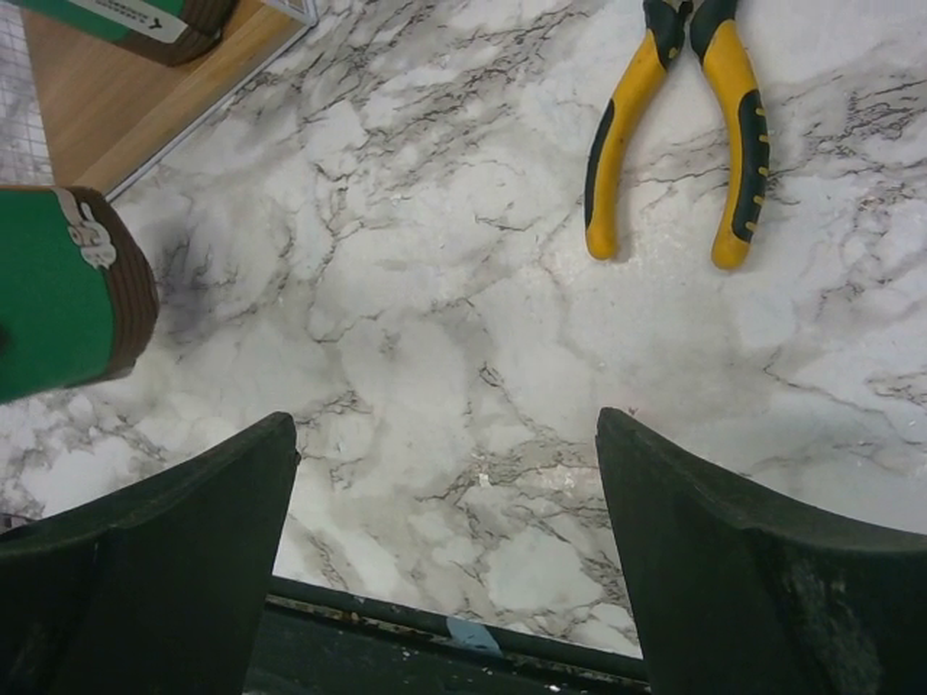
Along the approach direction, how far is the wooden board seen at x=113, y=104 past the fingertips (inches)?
The gripper's remaining advance to be level with the wooden board seen at x=113, y=104 is 12.3 in.

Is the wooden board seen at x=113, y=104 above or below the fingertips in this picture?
In the picture, the wooden board seen at x=113, y=104 is above the fingertips.

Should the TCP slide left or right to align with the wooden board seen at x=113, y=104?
Aligning the TCP with the wooden board seen at x=113, y=104 requires a shift to the left.

